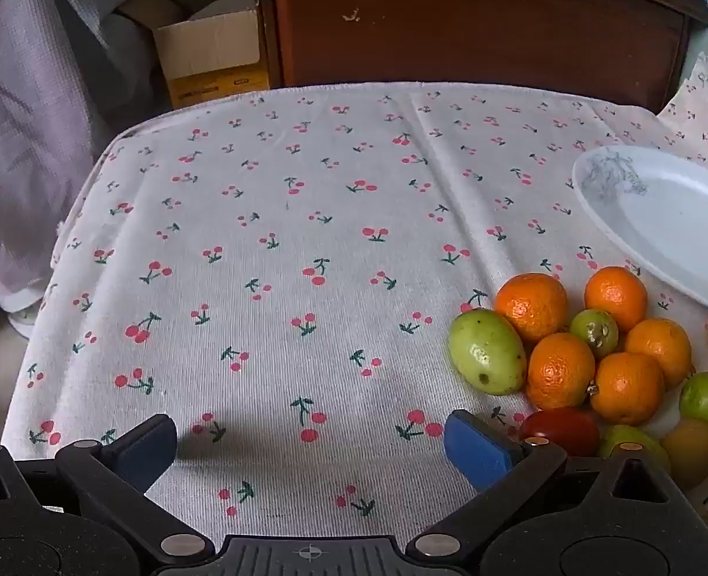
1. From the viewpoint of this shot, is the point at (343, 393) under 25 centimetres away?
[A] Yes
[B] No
[A] Yes
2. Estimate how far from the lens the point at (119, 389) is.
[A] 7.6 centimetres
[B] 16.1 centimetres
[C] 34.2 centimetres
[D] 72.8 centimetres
[B] 16.1 centimetres
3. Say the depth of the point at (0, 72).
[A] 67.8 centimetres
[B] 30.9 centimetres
[B] 30.9 centimetres
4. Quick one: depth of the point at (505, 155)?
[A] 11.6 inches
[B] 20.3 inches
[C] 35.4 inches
[A] 11.6 inches
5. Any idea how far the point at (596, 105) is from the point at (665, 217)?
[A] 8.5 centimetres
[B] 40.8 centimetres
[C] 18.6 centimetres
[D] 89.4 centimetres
[C] 18.6 centimetres
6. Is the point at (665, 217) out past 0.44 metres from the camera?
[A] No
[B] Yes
[A] No
